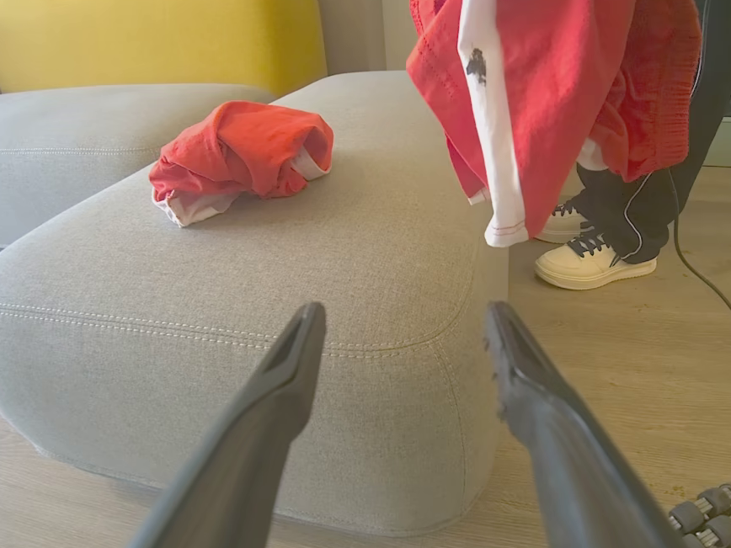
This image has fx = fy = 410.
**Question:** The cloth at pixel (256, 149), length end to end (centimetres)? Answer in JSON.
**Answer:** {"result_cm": 17.6}

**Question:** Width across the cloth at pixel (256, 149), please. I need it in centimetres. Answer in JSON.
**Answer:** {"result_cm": 8.3}

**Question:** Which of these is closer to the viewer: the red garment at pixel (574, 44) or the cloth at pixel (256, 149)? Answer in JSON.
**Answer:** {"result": "red garment"}

